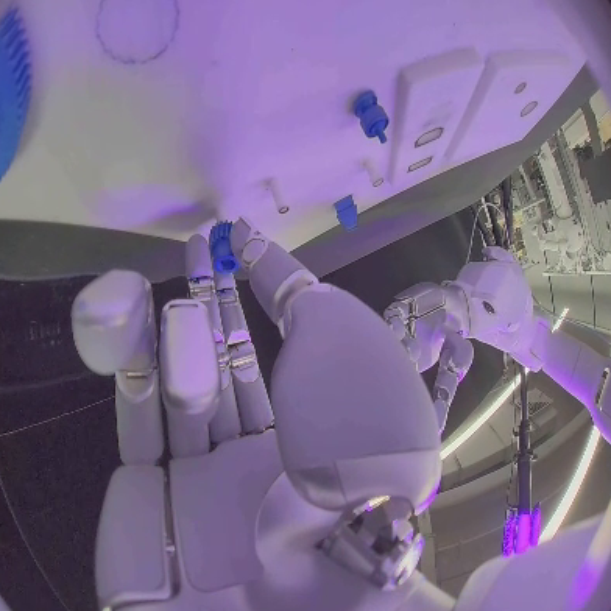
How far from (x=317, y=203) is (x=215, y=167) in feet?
0.373

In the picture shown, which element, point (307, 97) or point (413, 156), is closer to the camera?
point (307, 97)

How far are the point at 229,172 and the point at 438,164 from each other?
0.209 metres

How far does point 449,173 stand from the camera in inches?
8.92

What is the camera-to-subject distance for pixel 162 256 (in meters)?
0.149

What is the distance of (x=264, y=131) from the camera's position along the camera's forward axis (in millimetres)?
89

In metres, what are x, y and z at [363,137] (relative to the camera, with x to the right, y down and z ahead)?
(0.041, -0.089, 0.122)

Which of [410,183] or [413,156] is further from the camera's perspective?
[410,183]

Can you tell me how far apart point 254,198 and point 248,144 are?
0.050 m

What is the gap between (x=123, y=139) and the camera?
0.168 ft

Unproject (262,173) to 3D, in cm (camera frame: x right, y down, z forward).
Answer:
(-2.5, -6.6, 12.0)

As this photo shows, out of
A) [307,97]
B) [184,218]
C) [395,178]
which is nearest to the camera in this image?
[307,97]

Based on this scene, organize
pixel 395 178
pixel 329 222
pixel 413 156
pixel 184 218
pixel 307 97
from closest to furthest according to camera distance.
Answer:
pixel 307 97
pixel 184 218
pixel 413 156
pixel 395 178
pixel 329 222

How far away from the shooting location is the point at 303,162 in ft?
0.413

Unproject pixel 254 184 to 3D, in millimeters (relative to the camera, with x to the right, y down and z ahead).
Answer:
(-32, -64, 126)

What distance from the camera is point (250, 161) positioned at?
10.4cm

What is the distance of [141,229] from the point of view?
104 millimetres

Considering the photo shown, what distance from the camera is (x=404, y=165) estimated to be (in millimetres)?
158

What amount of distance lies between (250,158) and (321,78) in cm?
5.1

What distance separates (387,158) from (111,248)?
0.217 m

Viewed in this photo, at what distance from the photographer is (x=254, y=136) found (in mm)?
89

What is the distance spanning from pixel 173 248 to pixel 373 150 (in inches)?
6.65
